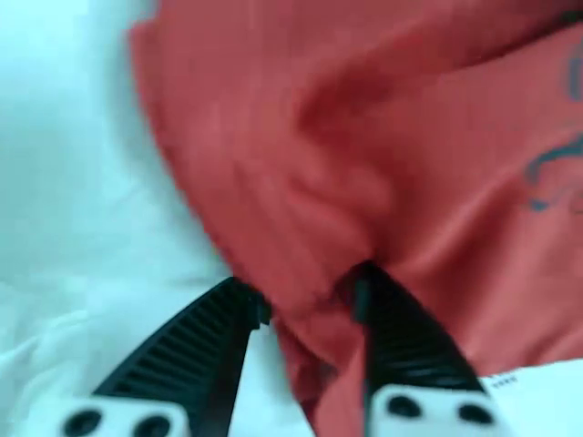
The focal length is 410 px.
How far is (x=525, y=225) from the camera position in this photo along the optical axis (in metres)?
0.13

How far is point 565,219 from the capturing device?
128 mm

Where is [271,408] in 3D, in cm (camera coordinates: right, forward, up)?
(-0.8, 15.5, -7.1)

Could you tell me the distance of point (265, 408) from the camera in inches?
6.06

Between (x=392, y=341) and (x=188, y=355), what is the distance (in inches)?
1.80

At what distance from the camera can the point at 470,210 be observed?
0.410 feet

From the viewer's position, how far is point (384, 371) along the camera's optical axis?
85 millimetres

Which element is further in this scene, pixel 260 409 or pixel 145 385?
pixel 260 409

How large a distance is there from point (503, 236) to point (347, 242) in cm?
4.9

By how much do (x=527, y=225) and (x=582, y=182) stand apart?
21 mm

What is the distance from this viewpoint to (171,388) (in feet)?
0.27

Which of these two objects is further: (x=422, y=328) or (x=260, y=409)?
(x=260, y=409)

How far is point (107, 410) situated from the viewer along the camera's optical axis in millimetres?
73

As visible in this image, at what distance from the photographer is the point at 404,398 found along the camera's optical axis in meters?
0.08

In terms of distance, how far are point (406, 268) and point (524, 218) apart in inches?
1.51

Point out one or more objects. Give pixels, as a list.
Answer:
- red shirt [364, 164]

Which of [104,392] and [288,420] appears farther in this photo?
[288,420]

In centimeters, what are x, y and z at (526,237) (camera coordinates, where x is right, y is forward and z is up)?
(7.3, 12.8, -0.6)
